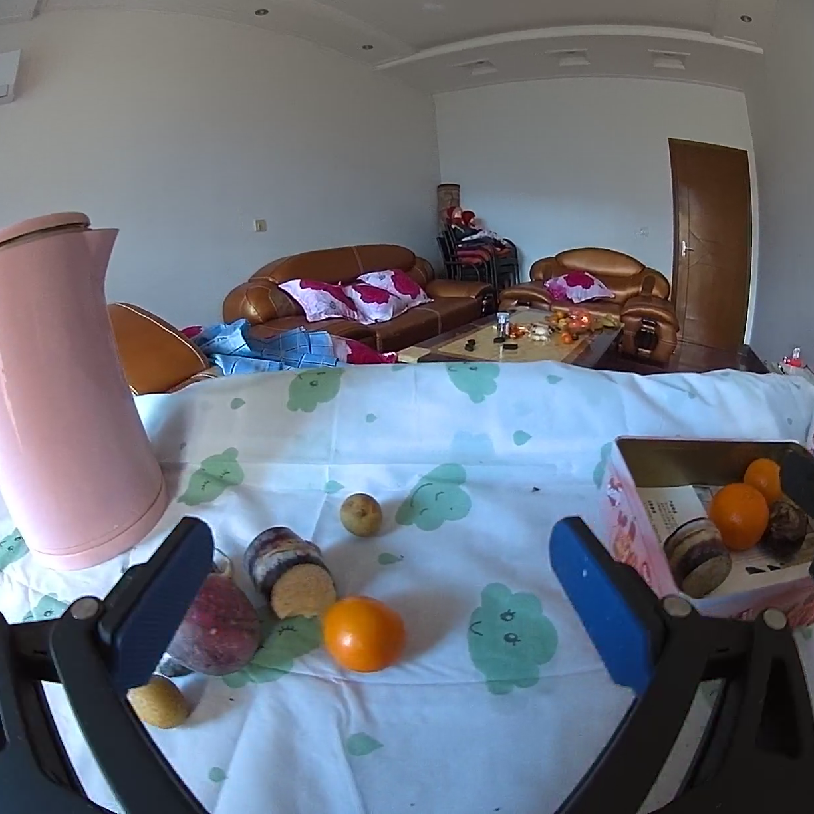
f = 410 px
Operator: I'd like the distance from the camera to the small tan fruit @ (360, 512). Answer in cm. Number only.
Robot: 24.6
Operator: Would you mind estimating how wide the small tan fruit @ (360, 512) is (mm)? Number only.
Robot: 27
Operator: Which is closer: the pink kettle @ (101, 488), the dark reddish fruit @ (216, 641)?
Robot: dark reddish fruit
